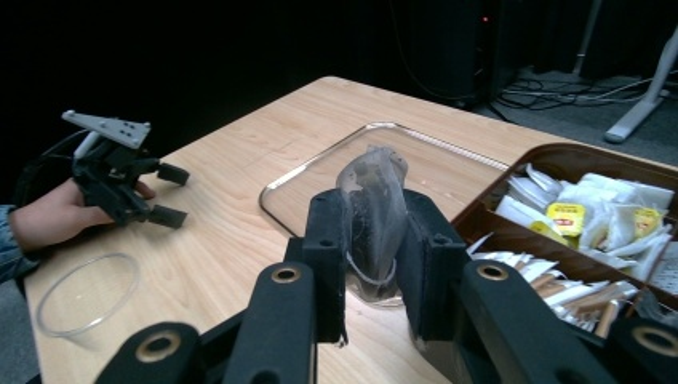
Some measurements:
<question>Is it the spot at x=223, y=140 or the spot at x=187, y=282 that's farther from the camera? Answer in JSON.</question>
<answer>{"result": "spot at x=223, y=140"}</answer>
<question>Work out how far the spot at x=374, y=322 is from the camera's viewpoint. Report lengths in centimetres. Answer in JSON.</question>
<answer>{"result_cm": 29.9}</answer>
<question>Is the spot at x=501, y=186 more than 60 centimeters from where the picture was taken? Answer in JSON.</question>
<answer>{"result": false}</answer>
